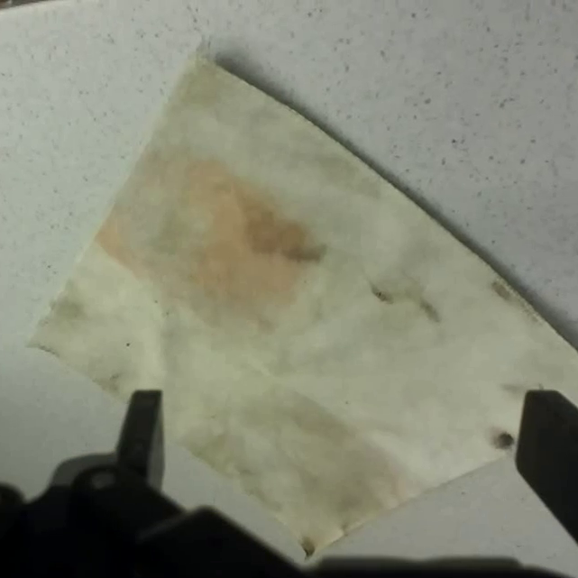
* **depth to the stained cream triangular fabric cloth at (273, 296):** 41 cm.
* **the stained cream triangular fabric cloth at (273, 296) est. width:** 28 cm.
